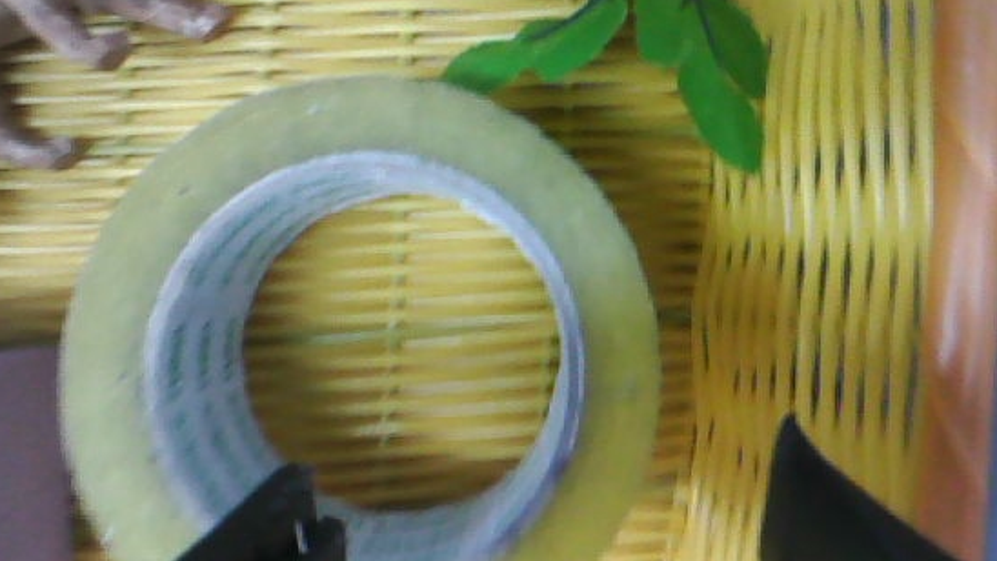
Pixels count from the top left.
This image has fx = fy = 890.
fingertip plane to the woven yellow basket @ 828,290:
6.6 centimetres
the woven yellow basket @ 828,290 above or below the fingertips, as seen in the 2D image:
Above
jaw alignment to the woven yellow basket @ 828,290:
Right by 5.5 centimetres / up by 0.7 centimetres
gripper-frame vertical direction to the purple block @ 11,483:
Down
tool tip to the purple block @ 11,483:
14.2 centimetres
